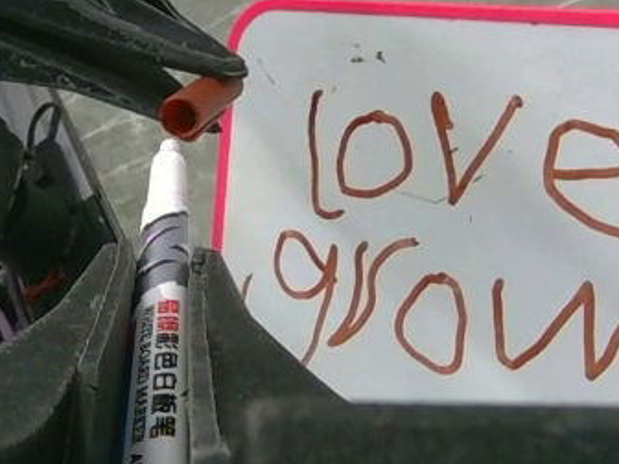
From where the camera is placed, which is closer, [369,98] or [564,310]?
[564,310]

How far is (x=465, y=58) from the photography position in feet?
0.98

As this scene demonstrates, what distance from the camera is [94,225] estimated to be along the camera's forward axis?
1.942ft

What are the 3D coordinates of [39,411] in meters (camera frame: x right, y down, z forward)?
(-0.025, 0.017, 0.073)

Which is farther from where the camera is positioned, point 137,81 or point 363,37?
point 363,37

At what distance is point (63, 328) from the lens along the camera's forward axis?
10.0 cm

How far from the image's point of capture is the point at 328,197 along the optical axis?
33.9cm

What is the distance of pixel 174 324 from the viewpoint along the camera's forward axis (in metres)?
0.12

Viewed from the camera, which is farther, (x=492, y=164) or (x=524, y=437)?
(x=492, y=164)

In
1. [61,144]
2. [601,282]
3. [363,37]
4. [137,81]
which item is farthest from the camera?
[61,144]

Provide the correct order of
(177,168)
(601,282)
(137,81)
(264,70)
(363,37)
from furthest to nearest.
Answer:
(264,70)
(363,37)
(601,282)
(137,81)
(177,168)

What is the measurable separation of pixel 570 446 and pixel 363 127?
294 millimetres

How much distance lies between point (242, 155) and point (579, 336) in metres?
0.16

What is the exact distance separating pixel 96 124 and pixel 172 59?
18.17 inches

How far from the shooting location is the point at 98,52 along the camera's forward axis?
209 mm

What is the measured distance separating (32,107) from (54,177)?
10.3 centimetres

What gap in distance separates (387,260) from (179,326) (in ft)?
0.71

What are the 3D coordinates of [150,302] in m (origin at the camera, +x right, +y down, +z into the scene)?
(-0.025, 0.011, 0.123)

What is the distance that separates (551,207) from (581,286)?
1.11 inches

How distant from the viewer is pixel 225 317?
4.25 inches

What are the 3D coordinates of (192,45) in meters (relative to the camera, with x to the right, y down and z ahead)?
(-0.032, -0.051, 0.214)

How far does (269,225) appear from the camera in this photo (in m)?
0.36

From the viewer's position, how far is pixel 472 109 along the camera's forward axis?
300 millimetres
